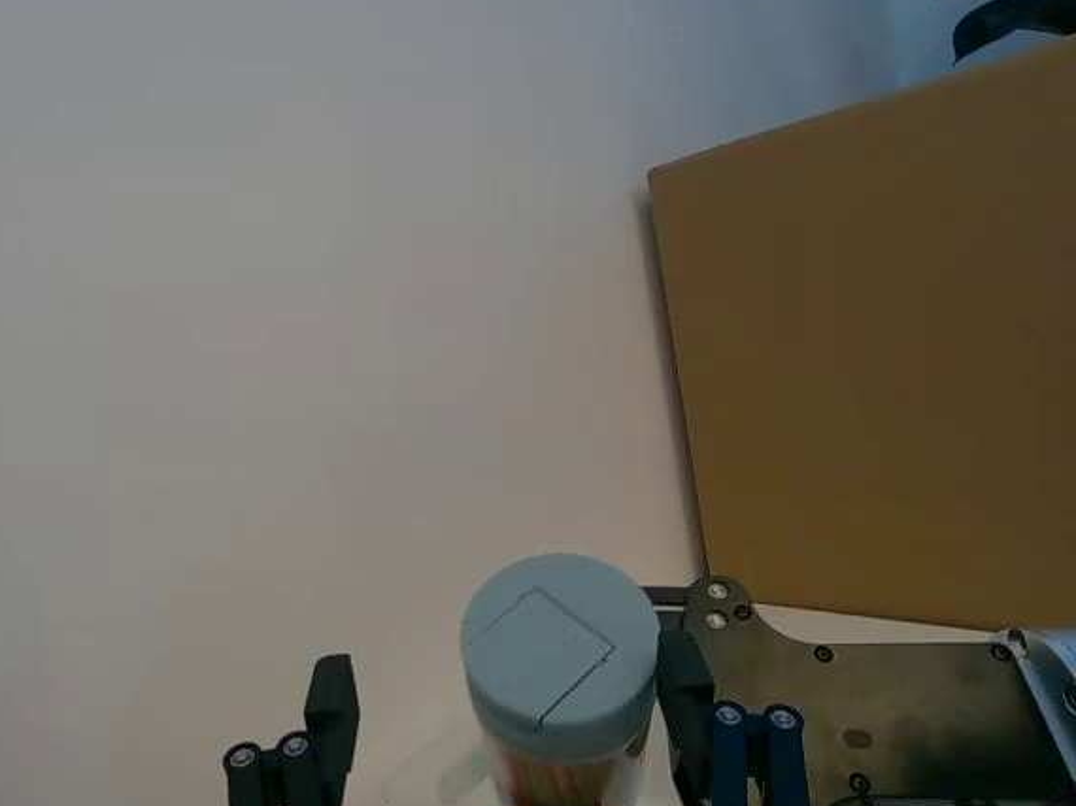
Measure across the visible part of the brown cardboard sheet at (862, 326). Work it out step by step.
Real size: about 51.5 cm
Edge pixels: (862, 104), (862, 612)
Apparent size = 612 - 104 = 508 px
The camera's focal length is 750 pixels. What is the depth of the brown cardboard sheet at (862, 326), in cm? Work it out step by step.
Distance = focal length * real size / apparent size = 750 * 51.5 / 508 = 76.0 cm
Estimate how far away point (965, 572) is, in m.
0.729
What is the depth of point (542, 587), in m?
0.193
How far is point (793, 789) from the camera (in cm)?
14.5
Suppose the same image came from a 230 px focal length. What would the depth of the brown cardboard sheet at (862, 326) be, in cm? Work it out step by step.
Distance = focal length * real size / apparent size = 230 * 51.5 / 508 = 23.3 cm
